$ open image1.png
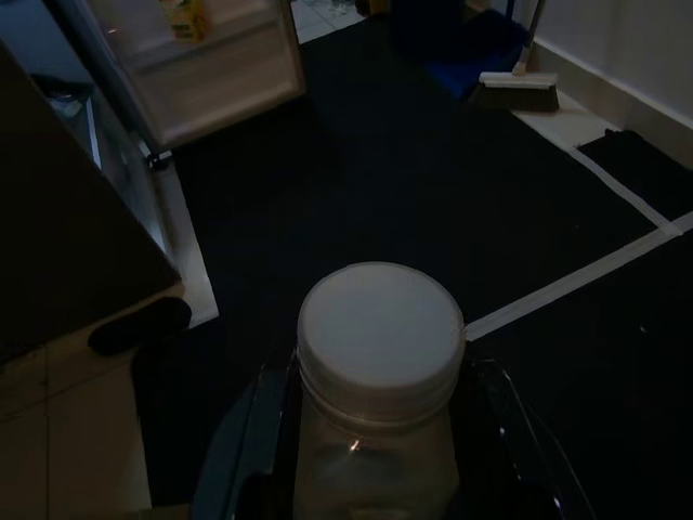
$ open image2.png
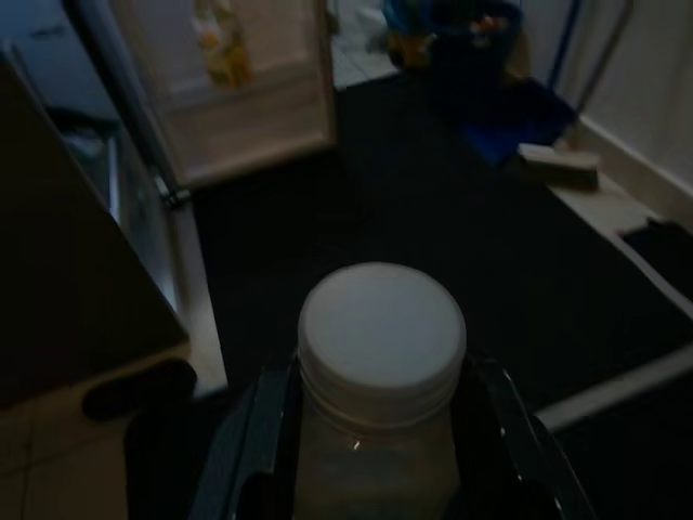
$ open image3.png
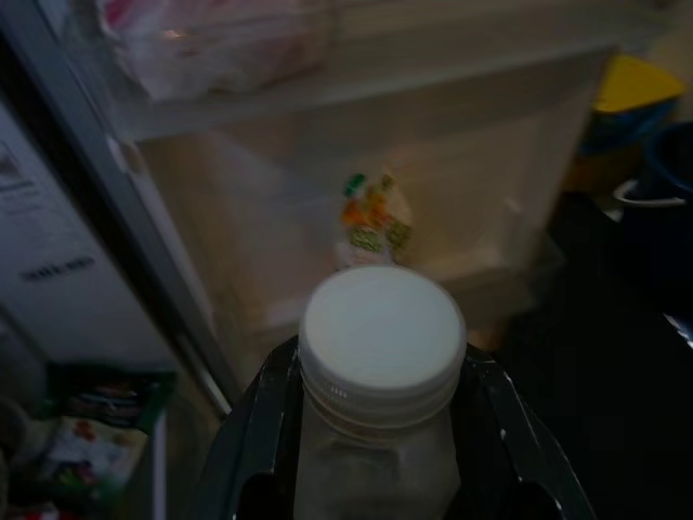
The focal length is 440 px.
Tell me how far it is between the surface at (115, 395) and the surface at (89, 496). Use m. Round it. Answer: The distance is about 0.12 m.
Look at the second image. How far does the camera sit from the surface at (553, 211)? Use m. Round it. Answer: Somewhere near 1.23 m.
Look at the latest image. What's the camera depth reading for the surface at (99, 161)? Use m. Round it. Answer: That's 0.39 m.
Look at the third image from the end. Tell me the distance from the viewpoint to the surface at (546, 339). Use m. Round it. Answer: It's about 0.88 m away.
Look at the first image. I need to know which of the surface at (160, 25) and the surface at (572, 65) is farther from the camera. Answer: The surface at (572, 65) is the farther one.
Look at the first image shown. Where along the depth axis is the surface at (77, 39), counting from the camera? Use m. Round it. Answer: It's roughly 1.06 m from the lens.
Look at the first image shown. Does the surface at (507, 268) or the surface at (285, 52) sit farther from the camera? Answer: My answer is the surface at (285, 52).
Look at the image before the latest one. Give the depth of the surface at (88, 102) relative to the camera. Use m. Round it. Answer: About 1.02 m.
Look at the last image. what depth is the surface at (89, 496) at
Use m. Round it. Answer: The camera is 0.51 m from the surface at (89, 496).
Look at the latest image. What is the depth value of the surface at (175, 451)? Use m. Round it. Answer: Close to 0.60 m.
